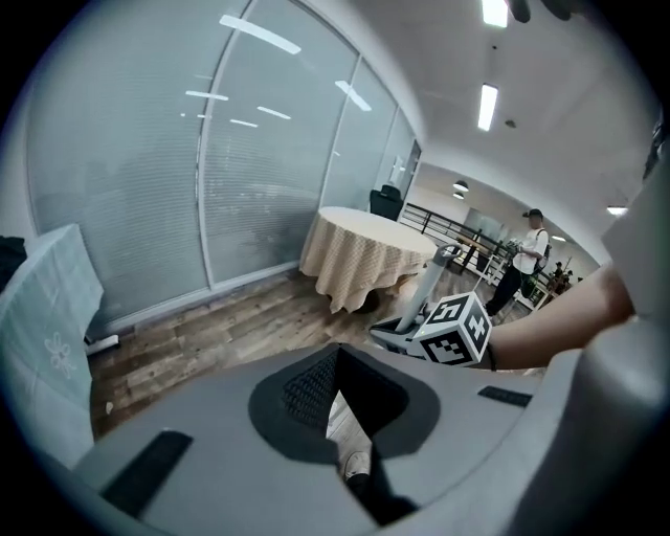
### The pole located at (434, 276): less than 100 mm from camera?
no

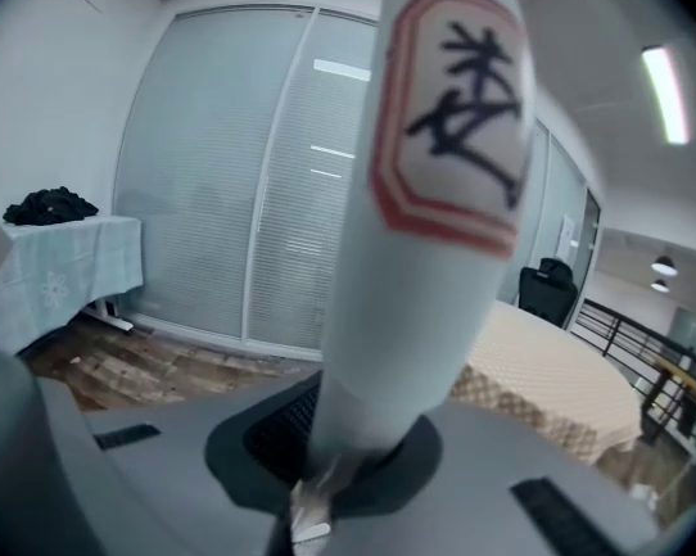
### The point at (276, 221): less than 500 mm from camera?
no

